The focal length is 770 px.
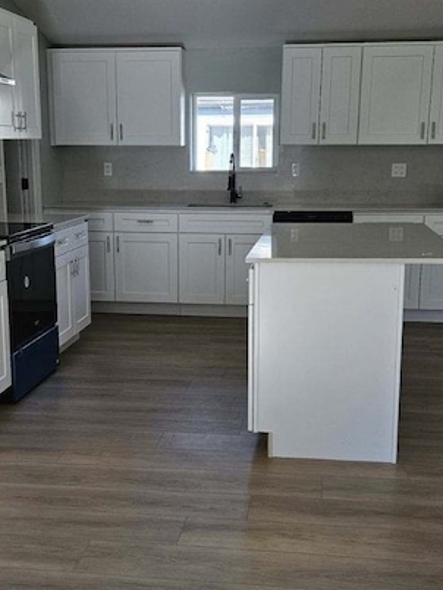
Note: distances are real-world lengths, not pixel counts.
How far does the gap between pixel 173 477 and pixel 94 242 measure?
336 cm

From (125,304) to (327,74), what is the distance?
7.92ft

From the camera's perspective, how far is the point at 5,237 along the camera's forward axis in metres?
3.97

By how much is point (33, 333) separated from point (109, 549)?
6.47 feet

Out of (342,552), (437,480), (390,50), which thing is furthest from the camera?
(390,50)

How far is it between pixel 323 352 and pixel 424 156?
3.59 m

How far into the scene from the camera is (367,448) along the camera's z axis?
3.32m

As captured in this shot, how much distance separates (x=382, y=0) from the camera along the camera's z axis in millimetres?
5547

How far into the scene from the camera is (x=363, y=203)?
6395 mm

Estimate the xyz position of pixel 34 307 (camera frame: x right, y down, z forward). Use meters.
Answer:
(-1.04, 0.07, 4.28)

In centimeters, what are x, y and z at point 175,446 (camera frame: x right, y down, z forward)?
(-21, 69, 346)

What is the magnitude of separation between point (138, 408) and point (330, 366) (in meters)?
1.17

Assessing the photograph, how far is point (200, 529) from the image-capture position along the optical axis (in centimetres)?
268

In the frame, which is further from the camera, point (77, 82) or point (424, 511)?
point (77, 82)

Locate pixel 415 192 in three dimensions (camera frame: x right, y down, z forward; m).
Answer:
(1.59, -0.83, 6.41)

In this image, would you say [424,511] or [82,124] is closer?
[424,511]

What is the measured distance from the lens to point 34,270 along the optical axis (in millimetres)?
4253

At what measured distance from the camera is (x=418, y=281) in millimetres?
5983

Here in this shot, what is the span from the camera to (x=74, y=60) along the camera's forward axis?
623cm

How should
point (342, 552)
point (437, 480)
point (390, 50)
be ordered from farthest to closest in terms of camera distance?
point (390, 50) > point (437, 480) > point (342, 552)

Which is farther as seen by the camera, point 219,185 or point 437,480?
point 219,185

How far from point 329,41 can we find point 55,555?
481 cm

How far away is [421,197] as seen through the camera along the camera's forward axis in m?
6.40
